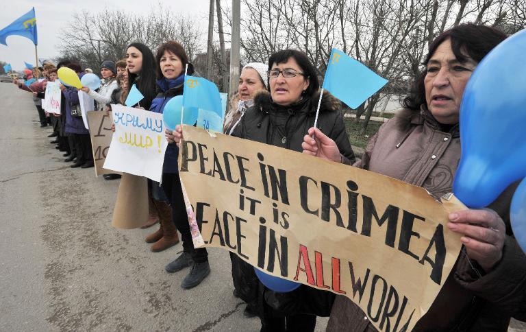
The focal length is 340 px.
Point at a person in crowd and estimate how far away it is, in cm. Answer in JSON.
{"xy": [231, 120], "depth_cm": 180.9}
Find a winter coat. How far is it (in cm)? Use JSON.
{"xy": [291, 138], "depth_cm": 124.6}
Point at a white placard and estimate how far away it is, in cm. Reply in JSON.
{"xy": [137, 143], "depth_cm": 181.5}
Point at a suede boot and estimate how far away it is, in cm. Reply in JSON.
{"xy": [166, 227], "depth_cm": 209.7}
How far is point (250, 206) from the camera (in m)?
1.044
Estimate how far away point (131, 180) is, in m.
1.835
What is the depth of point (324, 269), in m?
0.943
